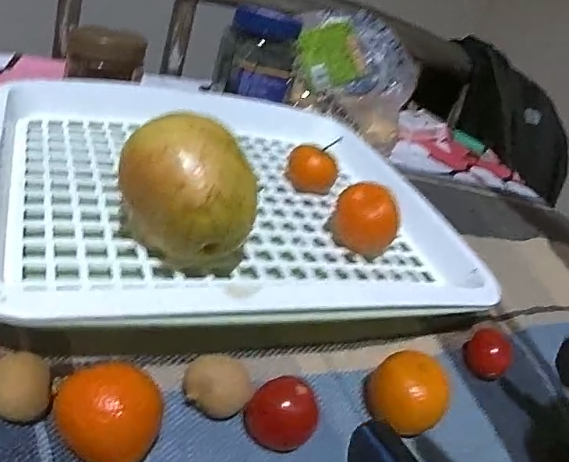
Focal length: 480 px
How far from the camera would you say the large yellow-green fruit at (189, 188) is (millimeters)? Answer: 203 millimeters
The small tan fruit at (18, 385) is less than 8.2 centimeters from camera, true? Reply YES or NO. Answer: NO
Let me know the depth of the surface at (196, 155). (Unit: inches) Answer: 8.2 inches
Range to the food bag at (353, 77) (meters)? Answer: 0.487 meters
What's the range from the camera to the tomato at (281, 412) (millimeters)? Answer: 172 millimeters
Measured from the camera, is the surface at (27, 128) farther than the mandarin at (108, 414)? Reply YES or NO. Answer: YES
